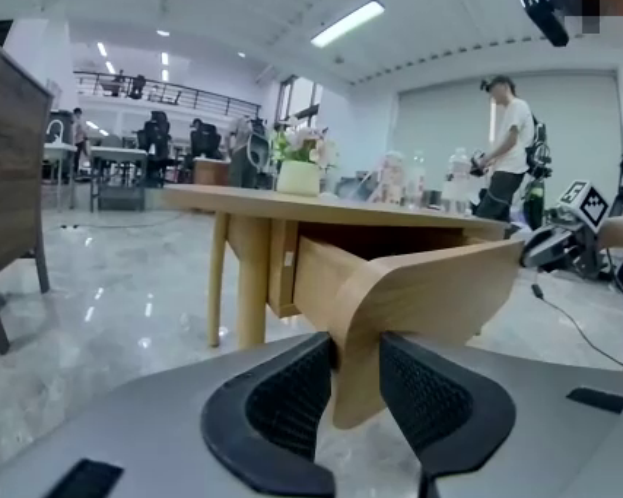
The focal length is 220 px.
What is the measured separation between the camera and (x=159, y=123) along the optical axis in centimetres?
290.4

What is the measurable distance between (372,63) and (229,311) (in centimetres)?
426.1

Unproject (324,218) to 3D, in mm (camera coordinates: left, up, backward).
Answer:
(-11, 27, -195)

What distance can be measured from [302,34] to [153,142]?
2.834 m

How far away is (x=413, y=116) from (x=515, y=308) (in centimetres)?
354.4

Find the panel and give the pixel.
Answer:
(418,289)

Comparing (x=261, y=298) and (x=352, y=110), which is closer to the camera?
(x=261, y=298)

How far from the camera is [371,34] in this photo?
2215mm

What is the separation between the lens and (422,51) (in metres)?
2.304

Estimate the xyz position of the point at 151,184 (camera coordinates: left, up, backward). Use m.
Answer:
(2.474, 0.905, -2.994)

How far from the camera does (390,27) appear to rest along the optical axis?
197.4cm

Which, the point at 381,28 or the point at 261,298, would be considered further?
the point at 381,28

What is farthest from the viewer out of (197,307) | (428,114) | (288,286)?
(428,114)

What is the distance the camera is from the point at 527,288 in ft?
3.795

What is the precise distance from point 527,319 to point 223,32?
4.753 meters

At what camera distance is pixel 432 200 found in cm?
311.7

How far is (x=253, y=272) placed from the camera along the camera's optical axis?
25.4 cm

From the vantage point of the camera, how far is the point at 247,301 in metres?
0.261
